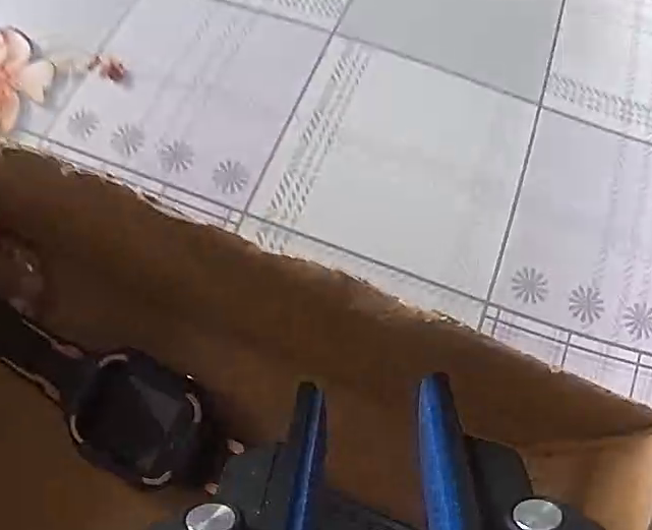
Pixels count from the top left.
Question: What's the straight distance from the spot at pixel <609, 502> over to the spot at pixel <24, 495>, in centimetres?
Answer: 20.0 cm.

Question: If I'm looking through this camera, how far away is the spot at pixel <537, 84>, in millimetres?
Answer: 269 mm.

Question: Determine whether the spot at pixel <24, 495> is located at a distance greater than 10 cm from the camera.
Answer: Yes.

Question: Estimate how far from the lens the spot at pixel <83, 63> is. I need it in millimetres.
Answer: 271 mm.

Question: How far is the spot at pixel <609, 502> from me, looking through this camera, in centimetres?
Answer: 11.6 cm.

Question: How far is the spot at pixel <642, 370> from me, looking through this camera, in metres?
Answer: 0.216 m.

